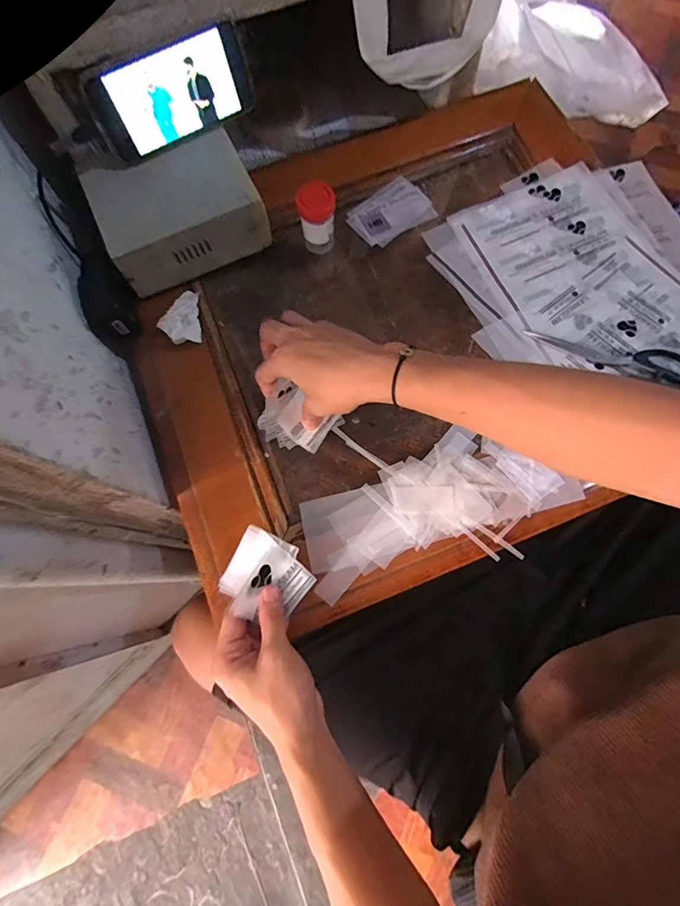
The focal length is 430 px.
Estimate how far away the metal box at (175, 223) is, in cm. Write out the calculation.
Opposite edges: (104, 244), (255, 186)
True size across the view: about 18.8 cm
Size in the image = sqrt((255 - 104)^2 + (244 - 186)^2) = 162 px
Depth = focal length * true size / size in the image = 430 * 18.8 / 162 = 49.9 cm
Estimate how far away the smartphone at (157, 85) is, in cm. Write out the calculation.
Opposite edges: (93, 118), (244, 58)
True size across the view: about 16.9 cm
Size in the image = sqrt((244 - 93)^2 + (118 - 58)^2) = 162 px
Depth = focal length * true size / size in the image = 430 * 16.9 / 162 = 44.9 cm
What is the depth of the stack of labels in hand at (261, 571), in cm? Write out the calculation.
Opposite edges: (287, 542), (245, 620)
True size across the view: about 8.1 cm
Size in the image = sqrt((287 - 245)^2 + (620 - 542)^2) = 89 px
Depth = focal length * true size / size in the image = 430 * 8.1 / 89 = 39.1 cm
